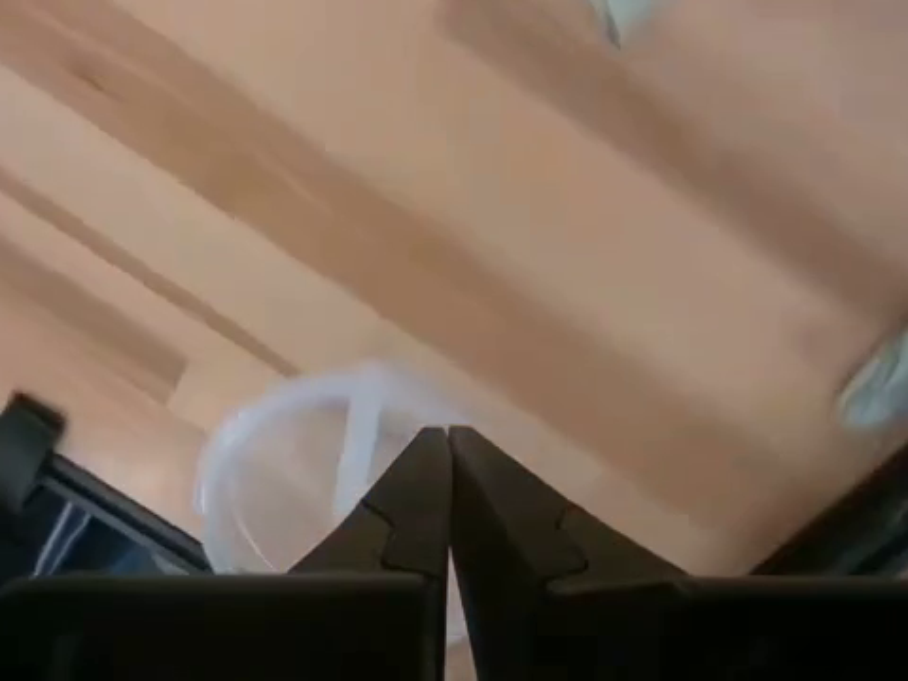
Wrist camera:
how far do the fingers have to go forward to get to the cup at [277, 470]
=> 12.8 cm.
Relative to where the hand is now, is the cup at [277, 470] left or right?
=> Left.
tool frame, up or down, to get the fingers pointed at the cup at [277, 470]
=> Down.
